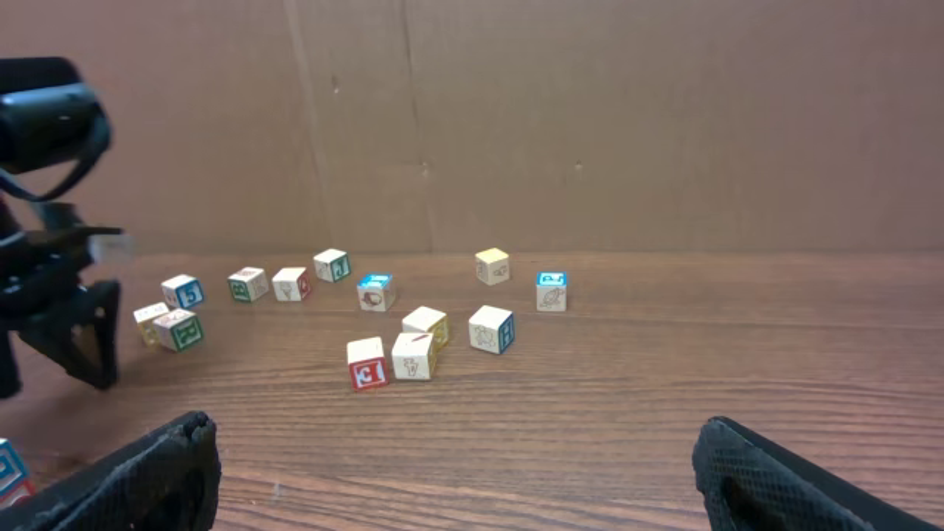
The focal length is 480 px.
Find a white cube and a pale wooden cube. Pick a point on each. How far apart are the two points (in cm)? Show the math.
White cube: pixel (415, 354), depth ≈ 39.5 cm
Pale wooden cube: pixel (493, 319), depth ≈ 43.3 cm
Offset in the image plane ≈ 7.1 cm
Depth offset = 43.3 - 39.5 = 3.8 cm
Distance = √(offset in the image plane² + depth offset²) = √(7.1² + 3.8²) = 8.1 cm
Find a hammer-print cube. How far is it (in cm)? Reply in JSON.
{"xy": [182, 288], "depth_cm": 54.1}
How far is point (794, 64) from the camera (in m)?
0.480
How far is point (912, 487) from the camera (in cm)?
28.0
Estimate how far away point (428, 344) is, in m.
0.406
